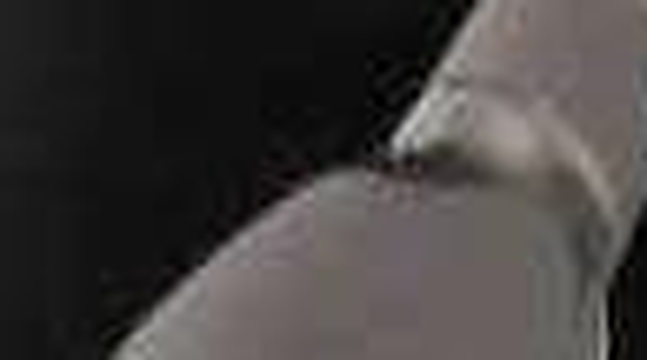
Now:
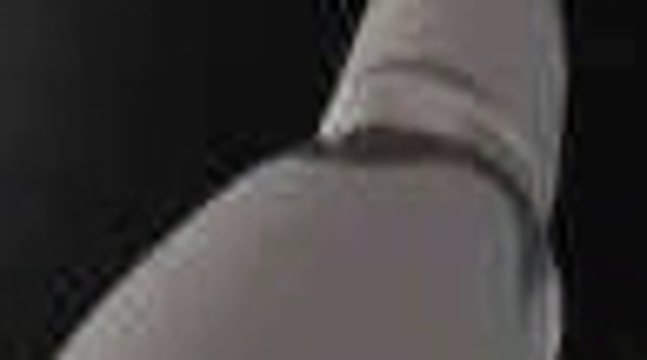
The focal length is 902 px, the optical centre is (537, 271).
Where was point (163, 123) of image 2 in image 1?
[107, 132]
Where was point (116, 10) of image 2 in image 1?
[54, 25]
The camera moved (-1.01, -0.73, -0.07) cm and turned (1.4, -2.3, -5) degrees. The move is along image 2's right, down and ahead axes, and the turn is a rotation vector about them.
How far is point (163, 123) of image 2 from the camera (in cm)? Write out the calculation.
Same point in image 1: (107, 132)
Lens distortion: too large to triangulate
Depth ≈ 106.4 cm
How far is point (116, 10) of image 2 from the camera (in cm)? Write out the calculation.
Same point in image 1: (54, 25)
Lens distortion: too large to triangulate
Depth ≈ 118.9 cm
